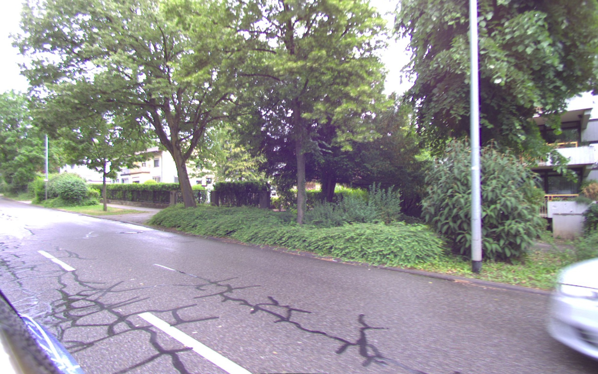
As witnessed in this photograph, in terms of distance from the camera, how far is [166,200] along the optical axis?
23.6 metres

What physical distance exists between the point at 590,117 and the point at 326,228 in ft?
57.5

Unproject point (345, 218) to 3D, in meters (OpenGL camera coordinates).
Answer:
(1.49, -0.91, -9.06)

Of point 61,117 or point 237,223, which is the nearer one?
point 237,223

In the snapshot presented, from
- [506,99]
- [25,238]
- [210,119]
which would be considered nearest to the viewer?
[506,99]

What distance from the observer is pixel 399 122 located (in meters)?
14.0

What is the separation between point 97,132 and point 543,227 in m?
18.5

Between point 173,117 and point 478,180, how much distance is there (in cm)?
1199

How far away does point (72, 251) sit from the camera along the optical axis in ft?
24.7

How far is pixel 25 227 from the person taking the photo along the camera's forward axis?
41.3 ft

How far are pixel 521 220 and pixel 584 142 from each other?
53.0 feet

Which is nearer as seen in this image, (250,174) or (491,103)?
(491,103)

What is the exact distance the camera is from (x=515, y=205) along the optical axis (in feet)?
21.7

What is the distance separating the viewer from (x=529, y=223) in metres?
6.40

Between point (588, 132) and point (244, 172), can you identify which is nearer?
point (588, 132)

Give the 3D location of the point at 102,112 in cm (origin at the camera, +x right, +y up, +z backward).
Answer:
(-859, 323, -1395)

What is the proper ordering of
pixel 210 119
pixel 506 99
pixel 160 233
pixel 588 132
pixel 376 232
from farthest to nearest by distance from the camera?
pixel 588 132 > pixel 210 119 > pixel 160 233 > pixel 506 99 > pixel 376 232

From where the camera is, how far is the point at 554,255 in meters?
7.25

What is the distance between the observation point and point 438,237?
7123mm

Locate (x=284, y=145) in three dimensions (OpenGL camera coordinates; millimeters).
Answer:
(-453, 1809, -14419)

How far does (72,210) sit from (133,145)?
335 inches

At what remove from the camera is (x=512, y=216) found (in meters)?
6.71

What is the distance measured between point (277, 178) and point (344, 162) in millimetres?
5128
